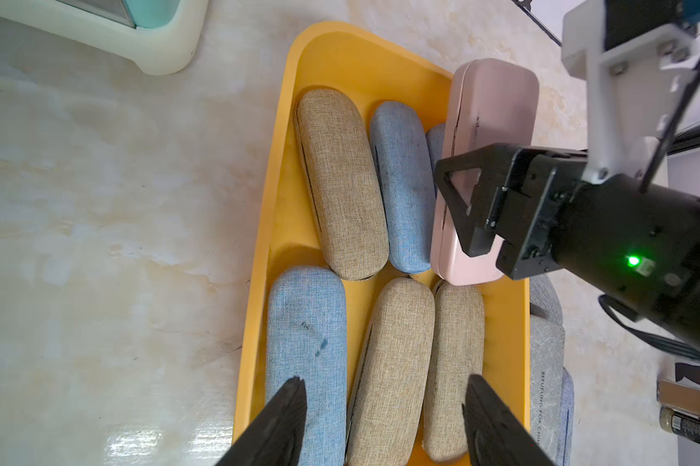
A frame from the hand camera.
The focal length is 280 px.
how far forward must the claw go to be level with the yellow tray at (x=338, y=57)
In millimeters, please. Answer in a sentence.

The gripper's remaining advance to be level with the yellow tray at (x=338, y=57) is 208 millimeters.

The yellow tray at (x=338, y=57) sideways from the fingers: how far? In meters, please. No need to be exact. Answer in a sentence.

Lining my fingers up with the yellow tray at (x=338, y=57) takes a sideways move of 0.03 meters to the left.

